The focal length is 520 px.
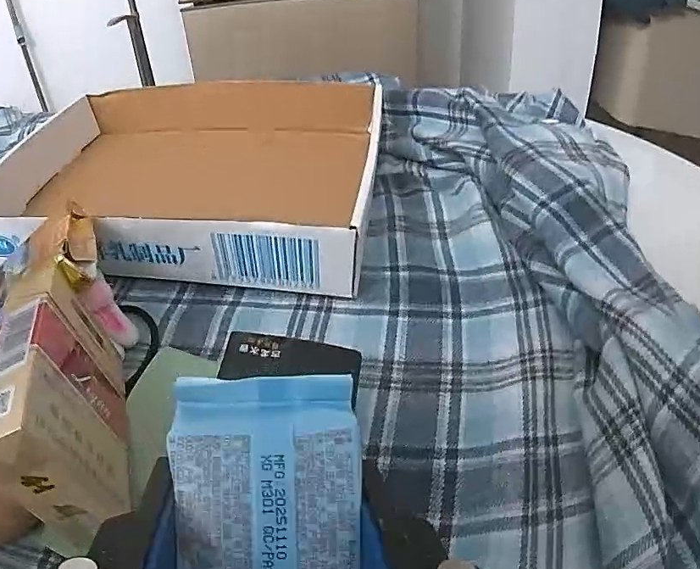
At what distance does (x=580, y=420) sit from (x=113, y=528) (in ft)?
0.558

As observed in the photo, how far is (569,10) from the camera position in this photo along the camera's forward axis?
43.30 inches

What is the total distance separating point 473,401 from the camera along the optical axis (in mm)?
202

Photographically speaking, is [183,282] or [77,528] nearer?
[77,528]

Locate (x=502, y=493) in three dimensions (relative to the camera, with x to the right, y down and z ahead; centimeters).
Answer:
(5.7, 7.2, 17.0)

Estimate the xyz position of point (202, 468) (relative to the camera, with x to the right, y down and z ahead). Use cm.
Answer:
(-2.9, 3.6, 9.6)

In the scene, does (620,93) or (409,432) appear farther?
(620,93)

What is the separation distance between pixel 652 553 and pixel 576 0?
1.329 m

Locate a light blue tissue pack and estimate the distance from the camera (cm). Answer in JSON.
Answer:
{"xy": [268, 537], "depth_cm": 9.2}

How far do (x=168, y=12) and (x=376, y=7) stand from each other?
0.785 m

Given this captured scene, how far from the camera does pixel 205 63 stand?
1095 mm

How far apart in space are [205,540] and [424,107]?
0.347 m

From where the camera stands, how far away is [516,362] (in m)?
0.216

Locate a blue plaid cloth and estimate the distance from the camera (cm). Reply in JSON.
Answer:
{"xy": [516, 298], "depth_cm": 24.5}

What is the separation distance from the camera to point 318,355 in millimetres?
179

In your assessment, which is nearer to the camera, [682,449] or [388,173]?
[682,449]

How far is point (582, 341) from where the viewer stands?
0.705 ft

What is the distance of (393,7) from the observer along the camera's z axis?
40.59 inches

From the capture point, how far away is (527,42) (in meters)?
1.168
